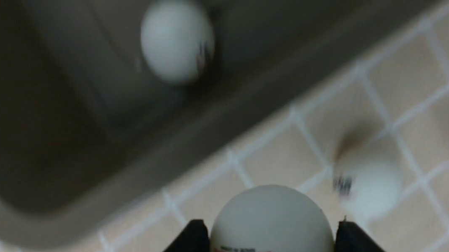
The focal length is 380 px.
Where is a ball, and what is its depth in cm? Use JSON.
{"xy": [177, 32], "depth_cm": 19.1}
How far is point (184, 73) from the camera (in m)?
0.20
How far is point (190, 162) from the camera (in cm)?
14.8
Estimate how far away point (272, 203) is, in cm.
11.2
